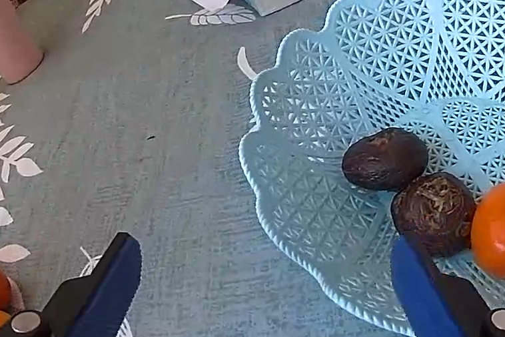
which direction does the basket at [475, 64] need to be dragged to reach the brownish fruit at [390, 157], right or left?
left
To head to the brownish fruit at [390, 157], should the basket at [475, 64] move down or up in the image?
down
